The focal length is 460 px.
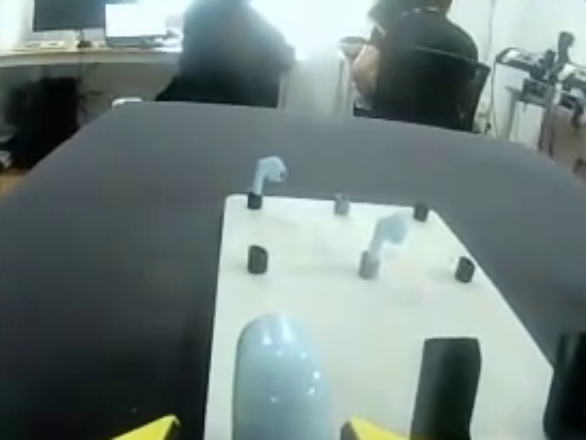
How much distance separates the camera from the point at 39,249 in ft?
0.785

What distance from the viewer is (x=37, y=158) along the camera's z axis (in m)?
2.329

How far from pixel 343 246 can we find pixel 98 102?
2.570 metres

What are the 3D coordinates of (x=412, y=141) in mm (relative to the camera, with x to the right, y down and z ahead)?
(158, -105, 579)

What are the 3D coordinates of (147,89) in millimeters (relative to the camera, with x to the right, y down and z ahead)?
(-824, -762, 2445)

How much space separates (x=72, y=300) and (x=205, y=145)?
0.938 feet

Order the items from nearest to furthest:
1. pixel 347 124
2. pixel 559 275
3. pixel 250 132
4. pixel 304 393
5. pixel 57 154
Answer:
pixel 304 393 < pixel 559 275 < pixel 57 154 < pixel 250 132 < pixel 347 124

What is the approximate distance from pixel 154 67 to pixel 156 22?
0.372m

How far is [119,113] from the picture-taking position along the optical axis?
22.59 inches

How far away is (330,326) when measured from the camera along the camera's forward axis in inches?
7.82

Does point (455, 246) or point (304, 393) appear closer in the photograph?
point (304, 393)

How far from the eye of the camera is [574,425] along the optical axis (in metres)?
0.132

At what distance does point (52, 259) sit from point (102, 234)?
40 millimetres

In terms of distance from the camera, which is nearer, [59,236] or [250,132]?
[59,236]

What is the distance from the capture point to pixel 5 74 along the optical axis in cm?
212.2

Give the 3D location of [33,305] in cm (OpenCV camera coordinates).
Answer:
(-12.6, 4.0, 19.1)

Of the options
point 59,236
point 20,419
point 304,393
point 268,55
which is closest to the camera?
point 304,393

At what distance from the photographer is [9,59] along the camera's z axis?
5.806 feet

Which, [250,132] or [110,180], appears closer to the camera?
[110,180]

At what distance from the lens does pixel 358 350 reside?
0.609ft

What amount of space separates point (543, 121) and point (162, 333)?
232.6cm

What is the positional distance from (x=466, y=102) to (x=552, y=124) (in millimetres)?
630

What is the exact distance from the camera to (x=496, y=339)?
0.655 ft
